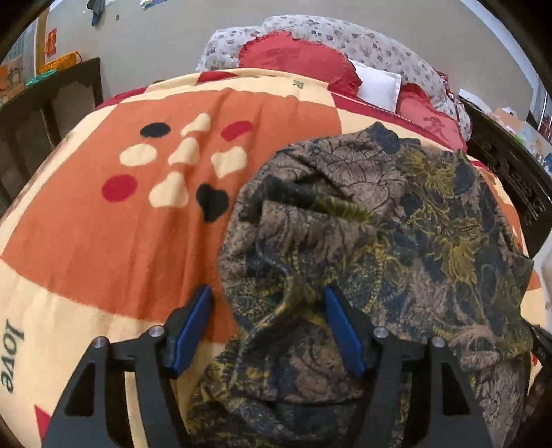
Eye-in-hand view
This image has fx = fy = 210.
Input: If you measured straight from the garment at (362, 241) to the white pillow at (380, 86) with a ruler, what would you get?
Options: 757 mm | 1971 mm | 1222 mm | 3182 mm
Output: 757 mm
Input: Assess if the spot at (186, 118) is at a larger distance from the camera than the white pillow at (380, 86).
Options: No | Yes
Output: No
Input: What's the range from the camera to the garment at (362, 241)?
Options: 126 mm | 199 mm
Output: 126 mm
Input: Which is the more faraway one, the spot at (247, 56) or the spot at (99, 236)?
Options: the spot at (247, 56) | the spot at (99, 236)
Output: the spot at (247, 56)
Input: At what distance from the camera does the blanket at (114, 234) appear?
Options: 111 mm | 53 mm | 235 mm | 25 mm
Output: 111 mm
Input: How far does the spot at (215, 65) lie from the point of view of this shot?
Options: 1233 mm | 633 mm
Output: 633 mm
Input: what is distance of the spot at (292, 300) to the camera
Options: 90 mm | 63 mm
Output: 90 mm
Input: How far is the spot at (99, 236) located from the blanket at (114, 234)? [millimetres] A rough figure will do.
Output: 13 mm
